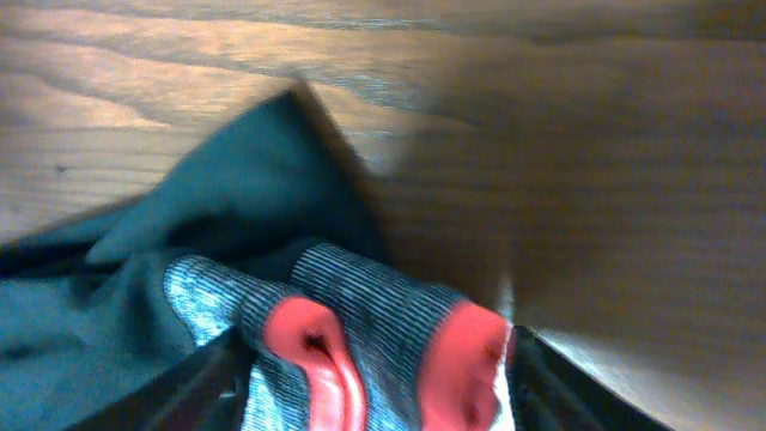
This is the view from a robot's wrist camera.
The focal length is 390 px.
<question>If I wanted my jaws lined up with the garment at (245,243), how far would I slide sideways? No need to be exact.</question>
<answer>Left 4 cm</answer>
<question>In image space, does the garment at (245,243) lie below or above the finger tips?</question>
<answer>Above</answer>
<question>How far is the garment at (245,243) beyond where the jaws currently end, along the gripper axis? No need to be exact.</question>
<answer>3 cm</answer>
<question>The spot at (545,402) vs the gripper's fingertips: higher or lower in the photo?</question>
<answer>Lower</answer>
